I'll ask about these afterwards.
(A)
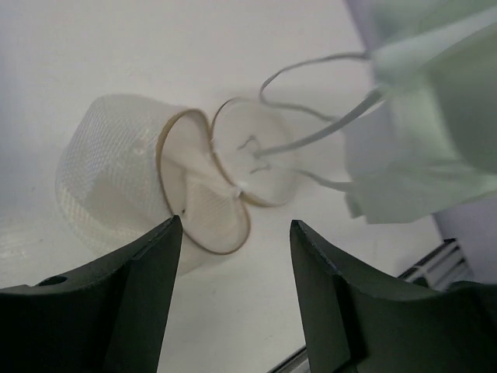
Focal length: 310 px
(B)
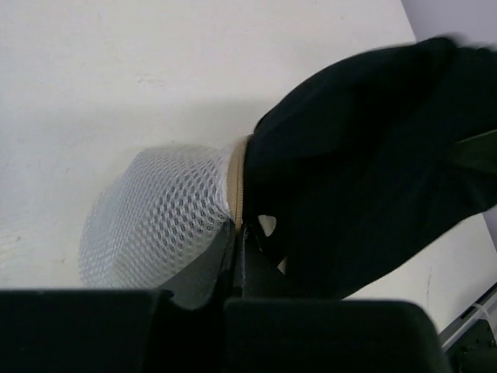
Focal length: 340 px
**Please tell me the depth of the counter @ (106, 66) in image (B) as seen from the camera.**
Its depth is about 0.317 m.

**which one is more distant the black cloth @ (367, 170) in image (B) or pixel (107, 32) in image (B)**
Farther: pixel (107, 32) in image (B)

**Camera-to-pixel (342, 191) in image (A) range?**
About 0.530 m from the camera.

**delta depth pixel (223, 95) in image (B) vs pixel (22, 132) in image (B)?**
Around 0.113 m, I think.

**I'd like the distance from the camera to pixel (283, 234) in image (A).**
Close to 0.431 m.

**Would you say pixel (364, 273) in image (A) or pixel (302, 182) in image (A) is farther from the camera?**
Farther: pixel (302, 182) in image (A)

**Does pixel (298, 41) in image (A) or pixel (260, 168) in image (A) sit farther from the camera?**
Pixel (298, 41) in image (A) is further away.

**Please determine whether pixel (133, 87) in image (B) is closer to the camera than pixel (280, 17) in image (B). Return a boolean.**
True

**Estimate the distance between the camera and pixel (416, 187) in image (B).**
About 0.159 m from the camera.

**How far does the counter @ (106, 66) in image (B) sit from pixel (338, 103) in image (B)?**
It's about 0.255 m.

